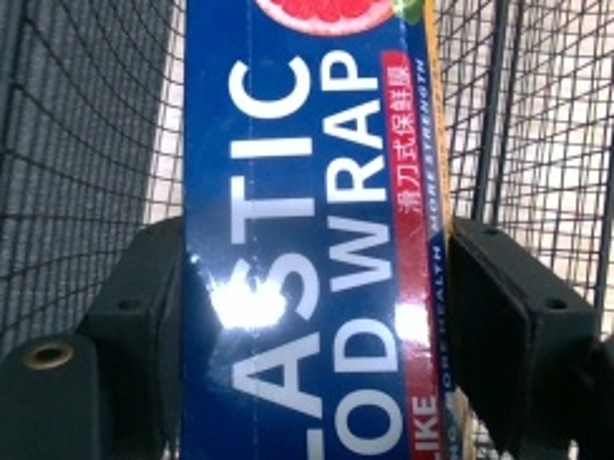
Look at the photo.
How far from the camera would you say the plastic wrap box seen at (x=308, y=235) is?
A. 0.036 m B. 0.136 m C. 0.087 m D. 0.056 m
C
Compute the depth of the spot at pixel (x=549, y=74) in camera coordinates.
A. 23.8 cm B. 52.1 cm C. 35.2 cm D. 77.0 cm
C
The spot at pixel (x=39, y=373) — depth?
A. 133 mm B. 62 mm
B
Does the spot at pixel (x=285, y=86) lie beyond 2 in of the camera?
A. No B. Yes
B
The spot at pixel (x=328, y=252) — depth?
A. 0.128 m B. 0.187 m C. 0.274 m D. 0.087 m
D
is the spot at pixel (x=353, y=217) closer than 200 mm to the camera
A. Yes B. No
A
